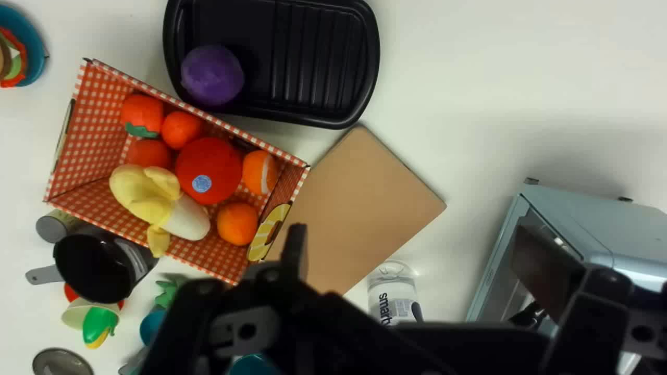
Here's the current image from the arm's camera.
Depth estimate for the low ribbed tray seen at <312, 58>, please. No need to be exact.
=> Around 47 cm.
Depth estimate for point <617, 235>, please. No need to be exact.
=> Around 39 cm.
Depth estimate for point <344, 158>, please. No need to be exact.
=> Around 51 cm.
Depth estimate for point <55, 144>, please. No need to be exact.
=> Around 54 cm.
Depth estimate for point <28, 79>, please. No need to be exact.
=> Around 49 cm.
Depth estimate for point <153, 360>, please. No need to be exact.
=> Around 8 cm.
